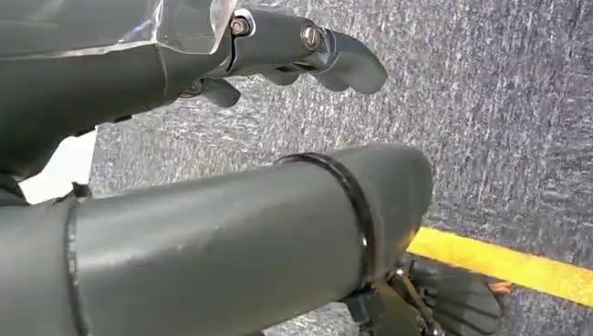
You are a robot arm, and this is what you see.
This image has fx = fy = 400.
<question>Is it the case that pixel (577, 108) lies farther from the camera than pixel (138, 134)? Yes or no?</question>
<answer>no</answer>
<question>In this picture, how far from the camera is pixel (536, 101)? No need to be exact.</question>
<answer>~532 mm</answer>
<question>How far does the camera sit from pixel (502, 315)? No need to be exact.</question>
<answer>~527 mm</answer>
<question>What's the camera depth reading for pixel (586, 150)? No need to be exact.</question>
<answer>~499 mm</answer>
<question>Estimate depth: pixel (591, 7). No need to be exact.</question>
<answer>~510 mm</answer>
